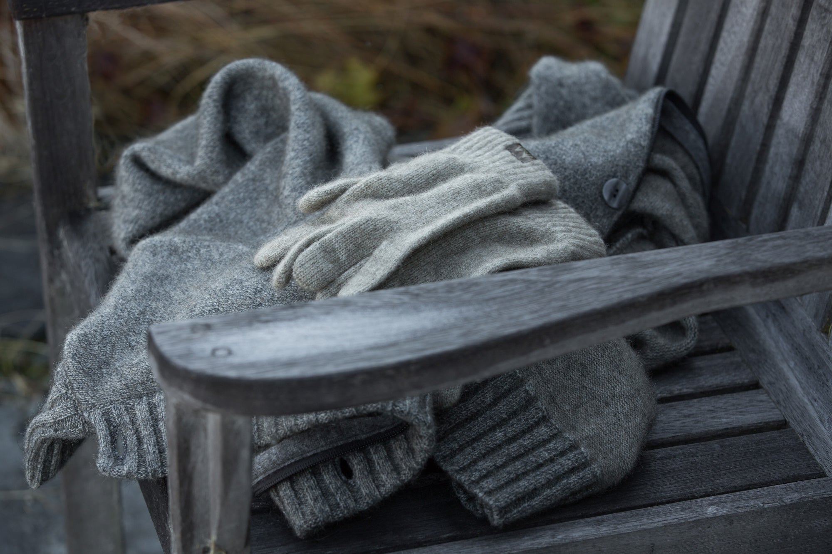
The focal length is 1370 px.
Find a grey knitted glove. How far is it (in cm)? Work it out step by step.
Pixel: (402, 212)
Endpoints: (262, 267), (531, 157)
Span in pixels = √((531 − 262)² + (267 − 157)²) = 291 px
True span ≈ 22.0 cm
Distance from the camera = focal length × true span ÷ span in pixels = 1370 × 22.0 ÷ 291 = 103.6 cm
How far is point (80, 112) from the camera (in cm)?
129.1
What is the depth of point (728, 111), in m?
1.245
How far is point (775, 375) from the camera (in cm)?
113.2
